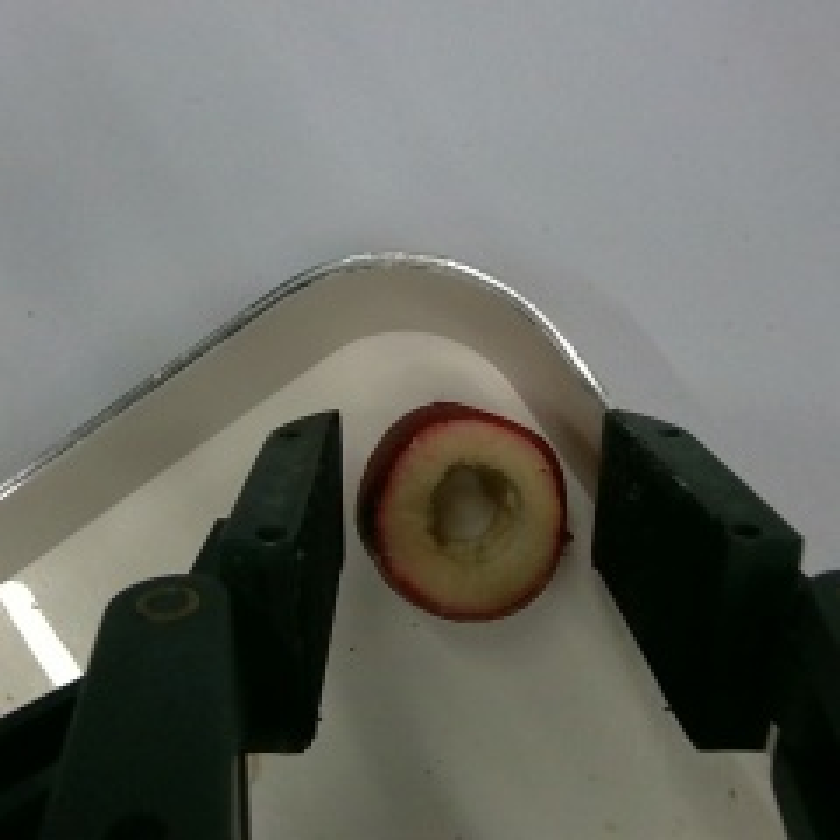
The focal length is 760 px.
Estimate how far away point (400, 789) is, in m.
0.120
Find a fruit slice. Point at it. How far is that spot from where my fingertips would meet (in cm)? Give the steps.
Where the fingertips would meet: at (464, 477), depth: about 11.2 cm
Fruit slice: at (463, 533), depth: about 11.0 cm
Ahead = object depth - fingertip depth = 11.0 - 11.2 = -0.2 cm
Right of the fingertips: about 0.0 cm
Down from the fingertips: about 0.8 cm
Total distance = sqrt(ahead^2 + right^2 + down^2) = sqrt((-0.2)^2 + 0.0^2 + 0.8^2) = 0.8 cm
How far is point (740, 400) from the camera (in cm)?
11.9
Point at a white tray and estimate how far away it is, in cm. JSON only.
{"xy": [502, 733], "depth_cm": 11.9}
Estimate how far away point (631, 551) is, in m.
0.088
